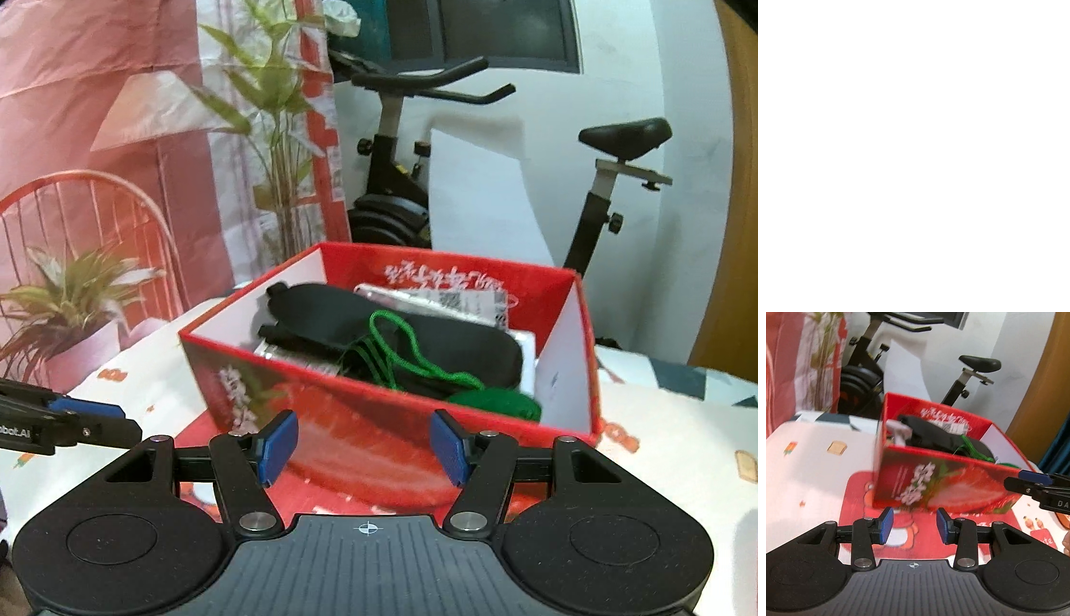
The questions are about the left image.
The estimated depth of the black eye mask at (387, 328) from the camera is twenty-eight centimetres.
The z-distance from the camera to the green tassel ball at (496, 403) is twenty centimetres.
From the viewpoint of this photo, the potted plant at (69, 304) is thirty-eight centimetres away.
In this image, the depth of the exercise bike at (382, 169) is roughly ninety-six centimetres.
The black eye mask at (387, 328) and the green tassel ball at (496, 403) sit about eleven centimetres from each other.
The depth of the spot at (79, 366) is forty centimetres.
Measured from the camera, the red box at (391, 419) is nineteen centimetres away.
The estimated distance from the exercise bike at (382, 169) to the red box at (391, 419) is eighty-nine centimetres.
